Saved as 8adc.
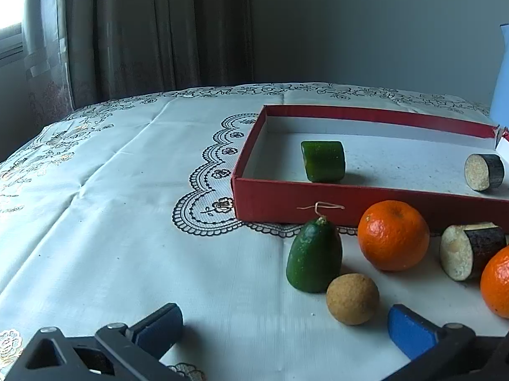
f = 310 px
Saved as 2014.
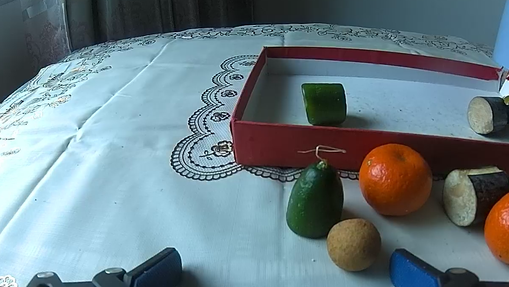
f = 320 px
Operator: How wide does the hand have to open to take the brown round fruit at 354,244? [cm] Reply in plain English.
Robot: Roughly 2.7 cm.
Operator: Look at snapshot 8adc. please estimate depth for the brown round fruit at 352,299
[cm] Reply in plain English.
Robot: 14.3 cm from the camera.
